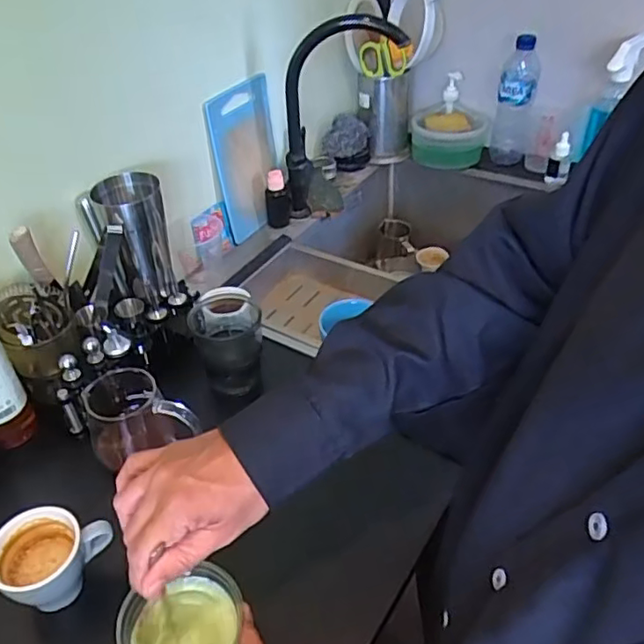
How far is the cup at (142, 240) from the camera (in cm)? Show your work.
Edges: (134, 170), (156, 295)
Actual size ~ 16.7 cm
Size in the image = sqrt((156 - 134)**2 + (295 - 170)**2) = 127 px
Focal length ~ 600 px
Distance from the camera = focal length * actual size / size in the image = 600 * 16.7 / 127 = 78.9 cm
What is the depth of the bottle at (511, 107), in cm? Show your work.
Edges: (527, 32), (503, 166)
Actual size ~ 25.8 cm
Size in the image = sqrt((527 - 503)**2 + (166 - 32)**2) = 136 px
Distance from the camera = focal length * actual size / size in the image = 600 * 25.8 / 136 = 113.8 cm
